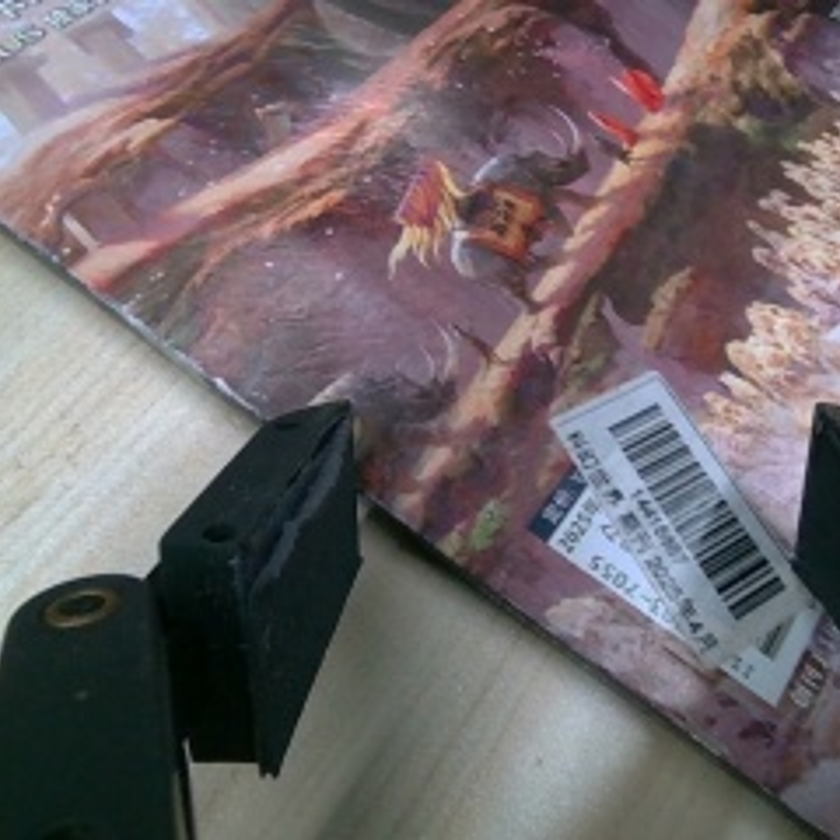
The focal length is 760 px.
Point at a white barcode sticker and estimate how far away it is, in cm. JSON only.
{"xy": [677, 509], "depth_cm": 10.8}
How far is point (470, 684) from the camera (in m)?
0.10
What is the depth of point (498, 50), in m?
0.14
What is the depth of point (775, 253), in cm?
12.8
